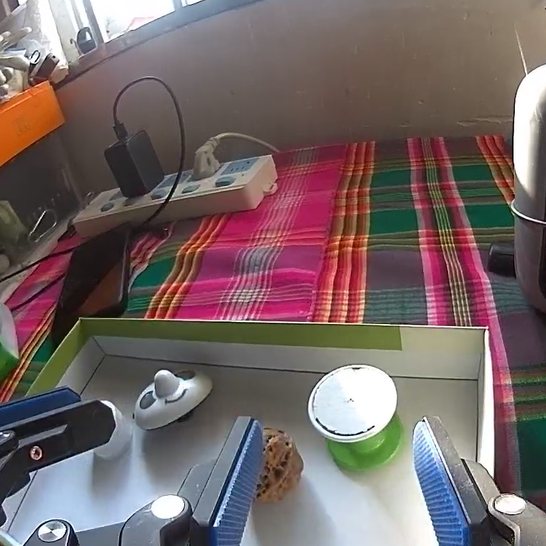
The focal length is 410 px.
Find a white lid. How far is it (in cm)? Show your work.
Pixel: (354, 401)
Opposite edges: (308, 403), (396, 403)
Size in the image = 396 - 308 = 88 px
Real size: about 3.4 cm
Distance = focal length * real size / size in the image = 410 * 3.4 / 88 = 15.8 cm
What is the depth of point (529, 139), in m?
0.147
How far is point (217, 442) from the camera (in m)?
0.186
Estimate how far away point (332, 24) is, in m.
0.370
